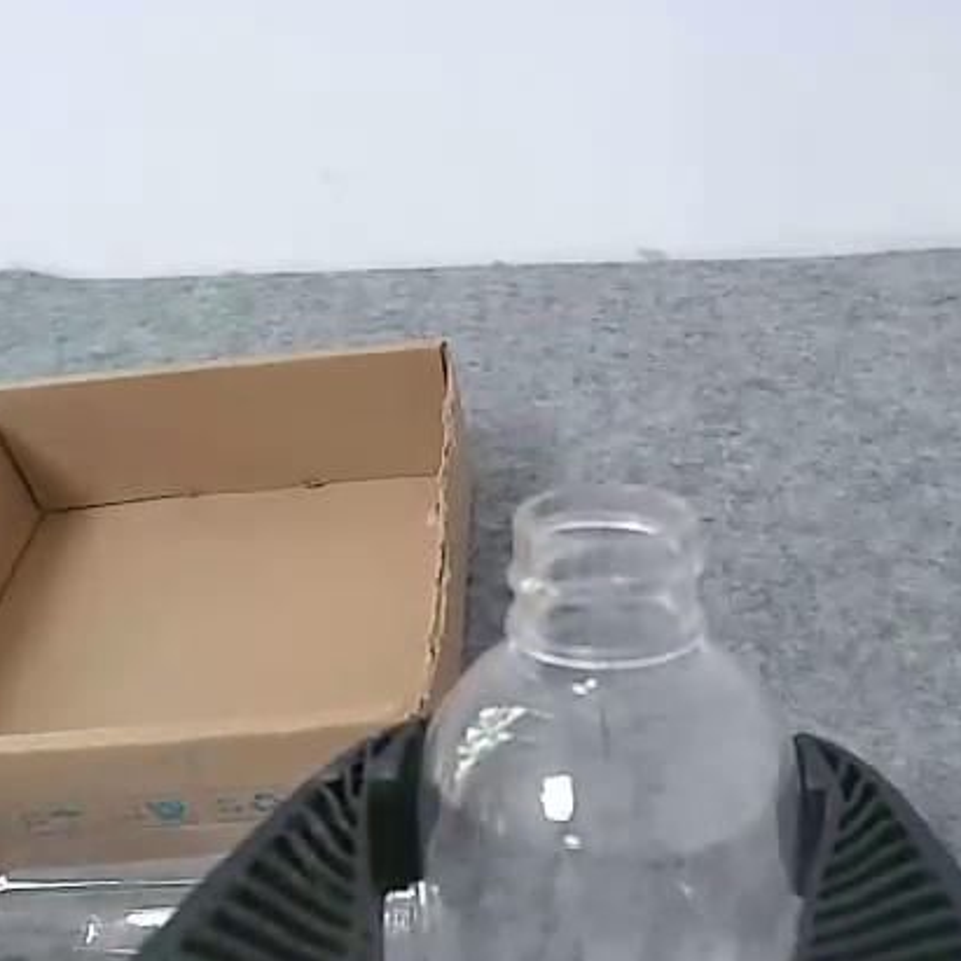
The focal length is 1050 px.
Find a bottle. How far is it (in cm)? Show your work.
Pixel: (609, 796)
Opposite edges: (424, 793), (793, 793)
Span in the image = 793 - 424 = 369 px
Actual span ~ 4.1 cm
Distance = focal length * actual span / span in the image = 1050 * 4.1 / 369 = 11.7 cm
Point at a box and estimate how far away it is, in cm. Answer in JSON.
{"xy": [153, 588], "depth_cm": 34.3}
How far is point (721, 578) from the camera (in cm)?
32.8
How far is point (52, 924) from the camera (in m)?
0.24
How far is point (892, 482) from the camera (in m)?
0.36
